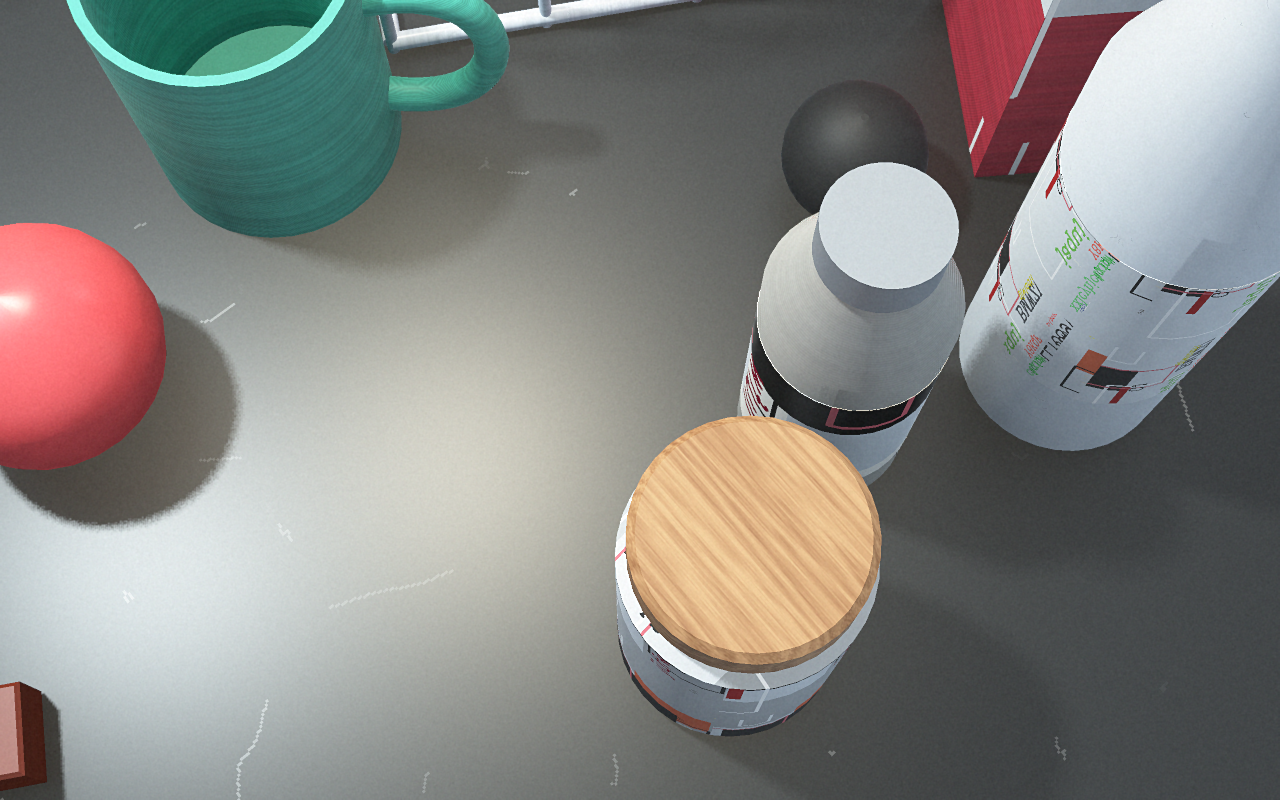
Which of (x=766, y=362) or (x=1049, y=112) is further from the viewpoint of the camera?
(x=1049, y=112)

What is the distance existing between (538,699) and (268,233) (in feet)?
0.530

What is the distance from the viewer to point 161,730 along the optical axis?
42.1cm

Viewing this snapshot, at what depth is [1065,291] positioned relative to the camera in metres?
0.370

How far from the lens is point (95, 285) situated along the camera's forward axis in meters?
0.402

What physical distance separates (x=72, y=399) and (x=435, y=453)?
101 mm

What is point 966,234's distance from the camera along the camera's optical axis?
47.2 centimetres

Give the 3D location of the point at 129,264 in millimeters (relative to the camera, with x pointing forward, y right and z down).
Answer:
(423, -138, -37)

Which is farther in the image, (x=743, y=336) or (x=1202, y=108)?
(x=743, y=336)

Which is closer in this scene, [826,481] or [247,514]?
[826,481]

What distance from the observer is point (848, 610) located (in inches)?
12.95

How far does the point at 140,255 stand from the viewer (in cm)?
46.8

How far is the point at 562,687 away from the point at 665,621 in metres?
0.105

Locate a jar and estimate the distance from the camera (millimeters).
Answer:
[743, 573], 332 millimeters

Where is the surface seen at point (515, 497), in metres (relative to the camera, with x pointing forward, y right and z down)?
(0.443, -0.035, 0.028)

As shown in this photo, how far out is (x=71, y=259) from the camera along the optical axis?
15.86 inches

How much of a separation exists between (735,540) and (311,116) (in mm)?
173

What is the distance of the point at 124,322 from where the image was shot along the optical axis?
15.99 inches

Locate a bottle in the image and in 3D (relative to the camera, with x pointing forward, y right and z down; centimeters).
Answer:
[858,314], at (34.4, 4.8, -1.9)
